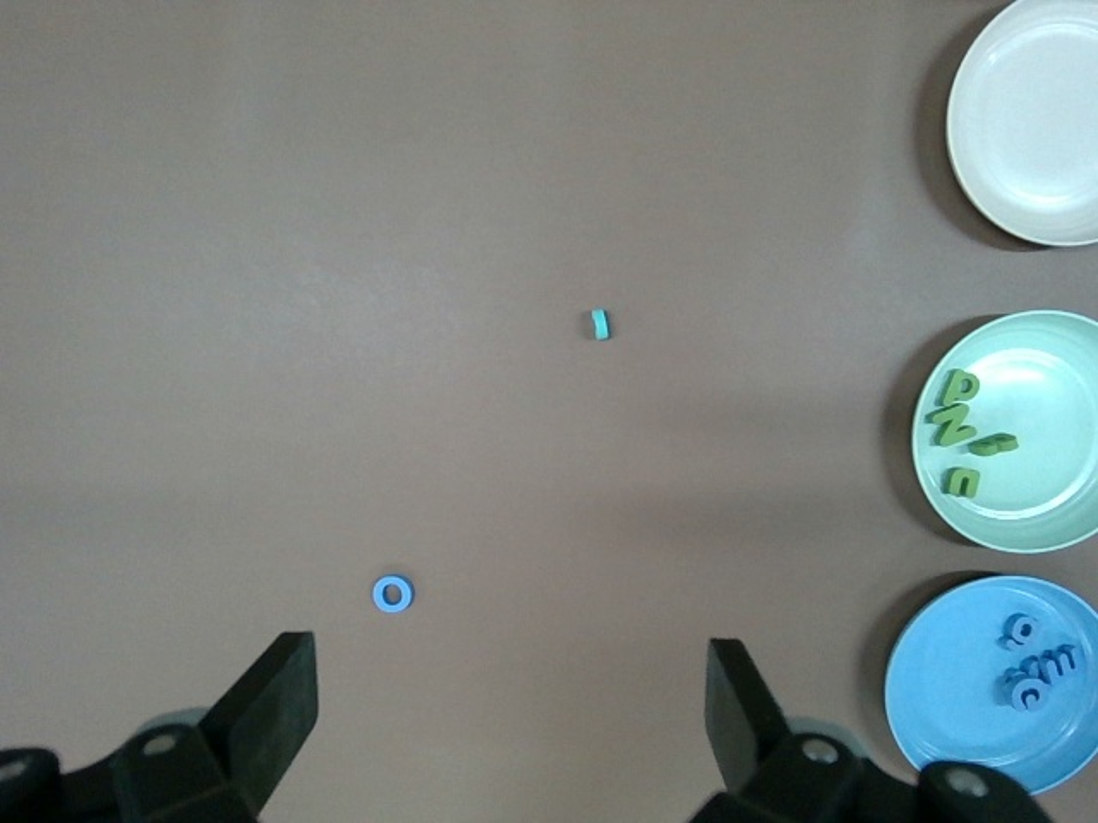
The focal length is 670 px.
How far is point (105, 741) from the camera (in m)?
0.579
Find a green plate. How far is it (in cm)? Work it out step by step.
Position in the image: (1026, 498)
Edges: (1005, 318), (1005, 549)
Span in pixels = 549 - 318 = 231 px
Actual span ~ 19.1 cm
Depth = focal length * actual span / span in pixels = 670 * 19.1 / 231 = 55.4 cm
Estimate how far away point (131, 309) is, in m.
0.549
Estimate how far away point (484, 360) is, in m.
0.554
